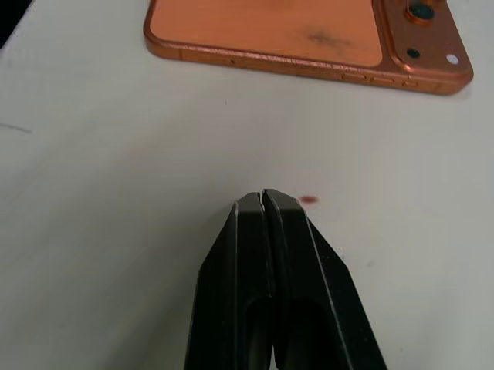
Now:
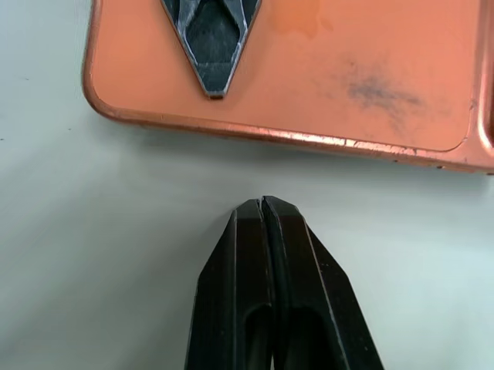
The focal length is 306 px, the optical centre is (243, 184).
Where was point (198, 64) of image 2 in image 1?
moved
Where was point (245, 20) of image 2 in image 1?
moved
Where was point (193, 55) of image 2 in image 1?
moved
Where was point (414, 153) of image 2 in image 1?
moved
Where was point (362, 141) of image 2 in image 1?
moved
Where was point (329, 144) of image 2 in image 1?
moved
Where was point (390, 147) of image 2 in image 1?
moved
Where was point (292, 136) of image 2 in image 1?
moved
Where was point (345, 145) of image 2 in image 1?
moved
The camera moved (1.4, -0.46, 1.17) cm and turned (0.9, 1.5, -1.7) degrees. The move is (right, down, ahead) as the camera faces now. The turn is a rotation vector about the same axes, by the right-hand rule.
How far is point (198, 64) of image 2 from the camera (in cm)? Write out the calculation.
Same point in image 1: it moved, so can't triangulate
Depth by eye ≈ 8.3 cm
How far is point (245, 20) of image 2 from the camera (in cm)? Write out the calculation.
Same point in image 1: it moved, so can't triangulate
Depth by eye ≈ 8.4 cm
